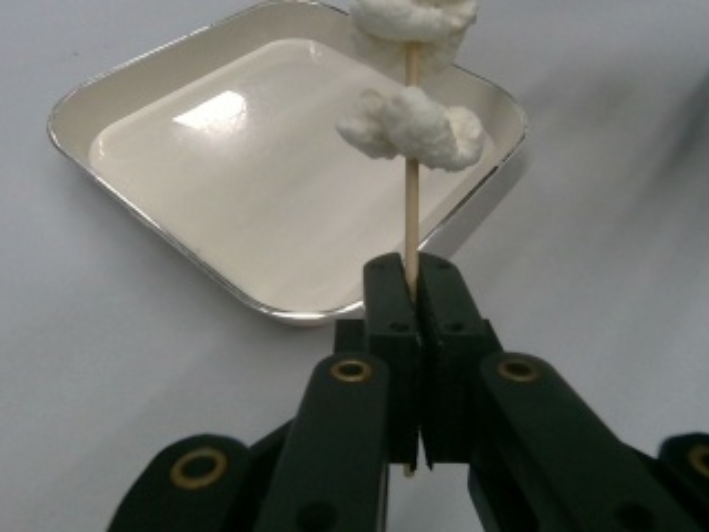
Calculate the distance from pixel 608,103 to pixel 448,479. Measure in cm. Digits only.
21.1
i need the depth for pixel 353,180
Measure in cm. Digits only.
19.5
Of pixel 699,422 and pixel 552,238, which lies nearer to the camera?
pixel 699,422
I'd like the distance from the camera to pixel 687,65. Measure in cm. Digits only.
27.5
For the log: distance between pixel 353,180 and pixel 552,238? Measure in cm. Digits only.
8.2
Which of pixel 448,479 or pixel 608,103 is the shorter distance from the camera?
pixel 448,479
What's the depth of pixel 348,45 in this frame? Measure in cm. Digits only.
24.5
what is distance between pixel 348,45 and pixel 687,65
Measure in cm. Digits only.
19.8
